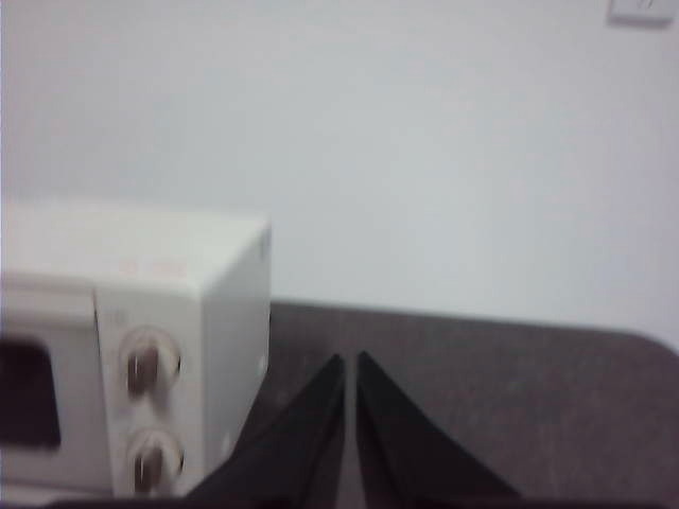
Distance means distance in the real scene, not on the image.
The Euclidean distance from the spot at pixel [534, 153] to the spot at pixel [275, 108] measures 37.7 cm.
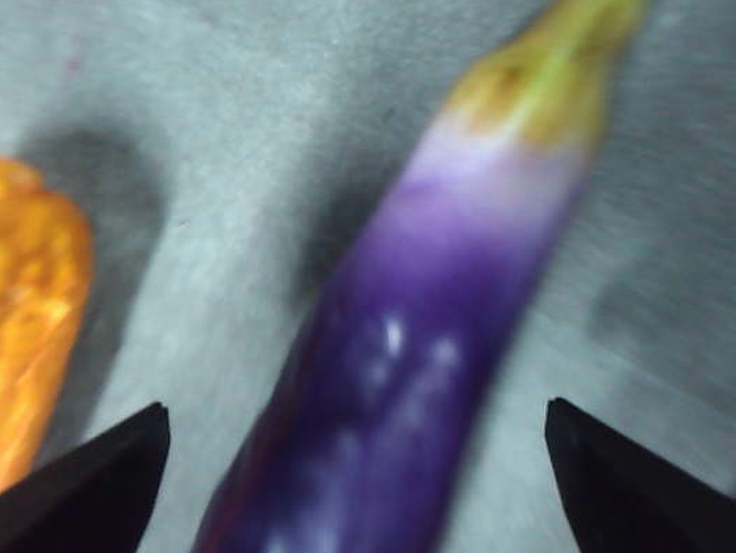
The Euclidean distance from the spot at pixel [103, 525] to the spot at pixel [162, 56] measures 10.5 cm.
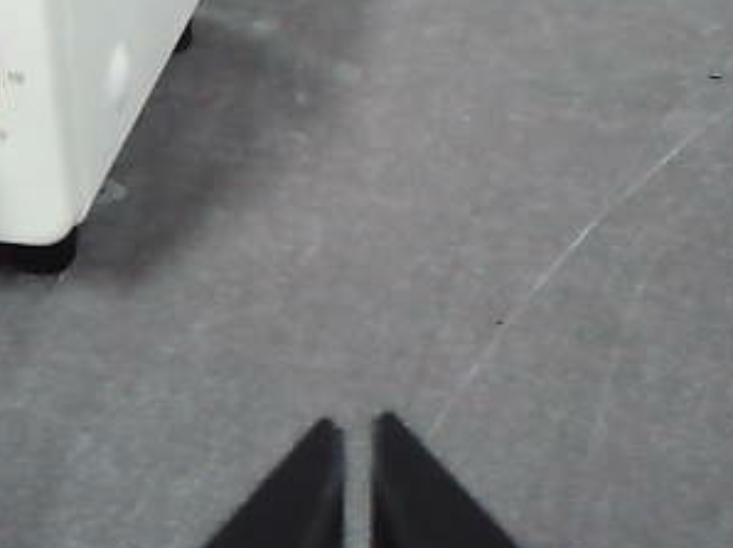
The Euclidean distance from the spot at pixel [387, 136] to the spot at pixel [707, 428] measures 15.9 cm.
